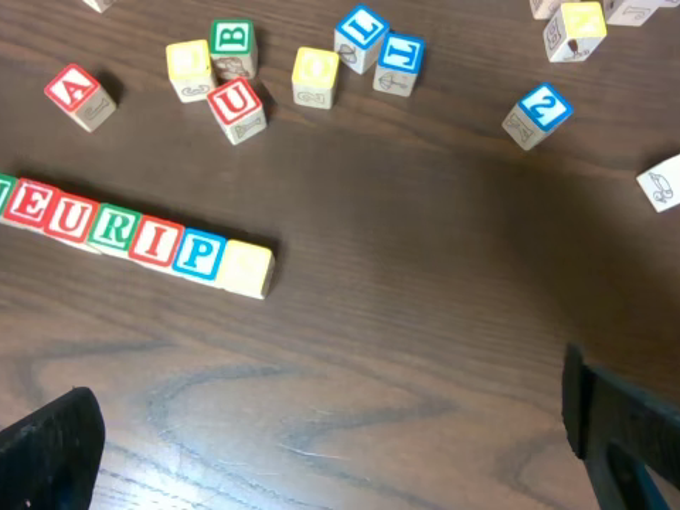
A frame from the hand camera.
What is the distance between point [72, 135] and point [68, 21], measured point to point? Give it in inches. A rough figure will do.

Somewhere around 4 in.

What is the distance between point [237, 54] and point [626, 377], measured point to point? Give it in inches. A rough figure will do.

Somewhere around 14 in.

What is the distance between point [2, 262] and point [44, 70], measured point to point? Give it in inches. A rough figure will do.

Somewhere around 6 in.

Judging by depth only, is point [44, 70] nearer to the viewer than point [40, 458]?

No

